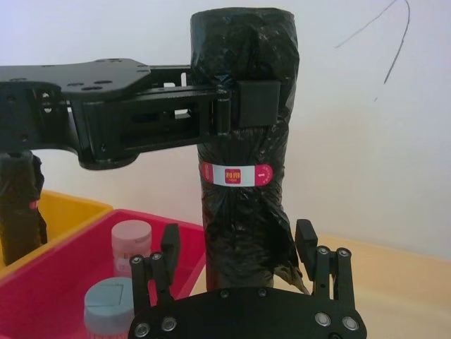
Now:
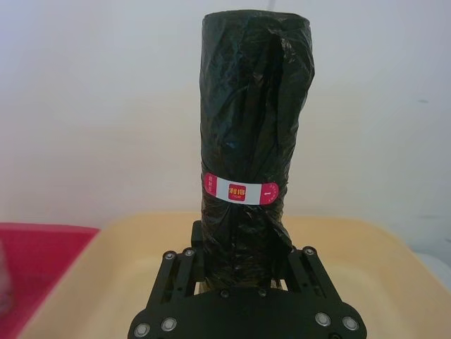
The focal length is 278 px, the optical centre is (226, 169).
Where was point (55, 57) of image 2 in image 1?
hidden
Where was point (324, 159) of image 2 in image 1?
[425, 200]
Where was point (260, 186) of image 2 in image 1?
moved
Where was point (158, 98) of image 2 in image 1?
hidden
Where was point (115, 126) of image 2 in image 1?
hidden
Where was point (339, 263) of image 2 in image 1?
[436, 305]
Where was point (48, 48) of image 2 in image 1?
hidden
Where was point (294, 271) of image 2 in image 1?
on the gripper
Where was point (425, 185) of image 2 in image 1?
out of view
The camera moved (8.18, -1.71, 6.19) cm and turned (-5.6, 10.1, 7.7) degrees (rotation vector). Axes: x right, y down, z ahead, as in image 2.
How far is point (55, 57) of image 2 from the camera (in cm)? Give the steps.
In image 1: hidden, so can't triangulate
Depth by eye ~ 35.1 cm
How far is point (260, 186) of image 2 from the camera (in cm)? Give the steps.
In image 1: it moved, so can't triangulate
Depth by eye ~ 12.3 cm
